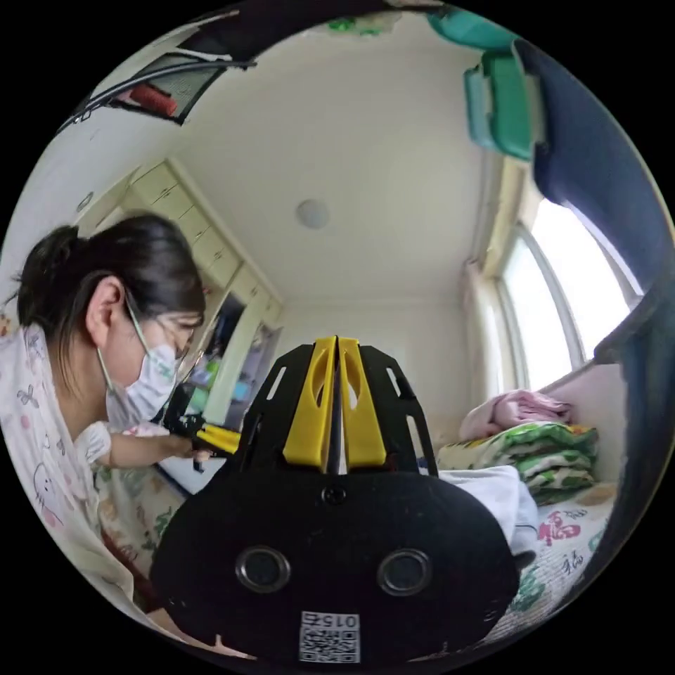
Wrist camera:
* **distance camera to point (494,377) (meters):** 2.5
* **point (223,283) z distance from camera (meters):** 4.8
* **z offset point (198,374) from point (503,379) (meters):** 1.8
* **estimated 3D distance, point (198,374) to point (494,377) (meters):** 6.1
